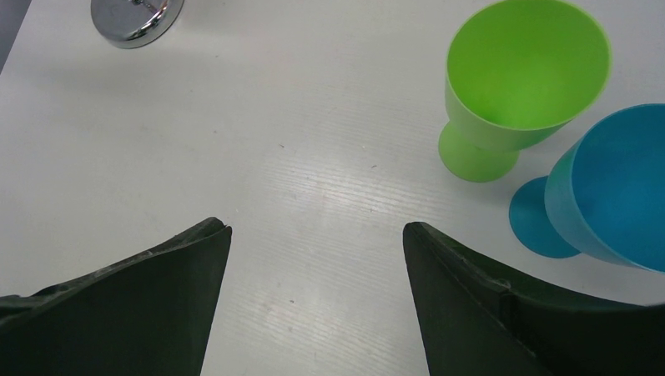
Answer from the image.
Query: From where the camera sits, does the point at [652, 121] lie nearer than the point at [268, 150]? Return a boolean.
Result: true
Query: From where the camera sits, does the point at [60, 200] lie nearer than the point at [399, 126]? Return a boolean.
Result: false
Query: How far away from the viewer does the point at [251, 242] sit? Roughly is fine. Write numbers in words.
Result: forty centimetres
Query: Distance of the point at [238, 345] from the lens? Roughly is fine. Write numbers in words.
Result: thirty-eight centimetres
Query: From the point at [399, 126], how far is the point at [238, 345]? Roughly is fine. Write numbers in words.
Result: twenty-nine centimetres
